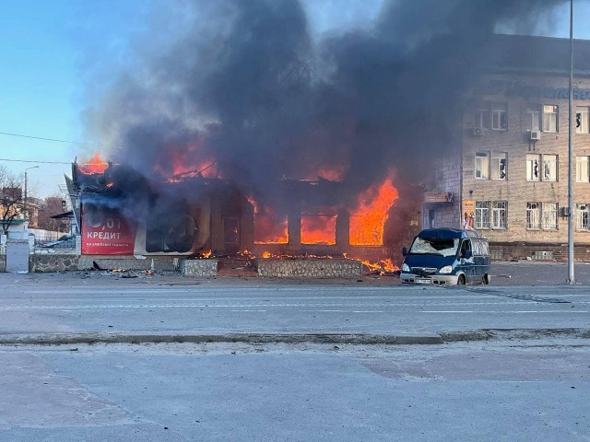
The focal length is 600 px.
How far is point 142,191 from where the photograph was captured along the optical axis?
24.8 m

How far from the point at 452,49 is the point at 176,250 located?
45.1 feet

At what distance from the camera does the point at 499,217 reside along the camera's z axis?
113 feet

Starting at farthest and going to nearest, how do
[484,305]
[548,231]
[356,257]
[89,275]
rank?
[548,231] → [356,257] → [89,275] → [484,305]

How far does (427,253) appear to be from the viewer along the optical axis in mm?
17500

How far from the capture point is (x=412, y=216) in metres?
27.5

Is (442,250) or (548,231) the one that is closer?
(442,250)

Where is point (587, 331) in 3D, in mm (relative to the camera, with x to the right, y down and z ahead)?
(4214, 1599, 8617)

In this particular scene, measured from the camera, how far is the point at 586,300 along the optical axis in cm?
1359

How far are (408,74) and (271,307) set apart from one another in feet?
48.3

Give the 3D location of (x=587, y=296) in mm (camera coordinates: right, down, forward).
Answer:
(7250, 1861, 14828)

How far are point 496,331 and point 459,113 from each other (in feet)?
58.7

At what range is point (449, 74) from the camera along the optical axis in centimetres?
2302

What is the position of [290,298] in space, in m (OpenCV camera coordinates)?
(-0.09, 1.73, 13.27)

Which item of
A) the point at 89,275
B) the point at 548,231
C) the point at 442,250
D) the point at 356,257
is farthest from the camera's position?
the point at 548,231

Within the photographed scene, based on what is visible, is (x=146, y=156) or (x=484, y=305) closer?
(x=484, y=305)

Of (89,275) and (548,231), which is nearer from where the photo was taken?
(89,275)

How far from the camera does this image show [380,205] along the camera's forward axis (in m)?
26.3

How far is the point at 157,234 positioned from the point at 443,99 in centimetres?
1305

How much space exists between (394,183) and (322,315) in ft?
53.5

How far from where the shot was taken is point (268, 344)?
7.48 m

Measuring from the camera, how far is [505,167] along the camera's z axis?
34719 mm

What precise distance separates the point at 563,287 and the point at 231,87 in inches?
549
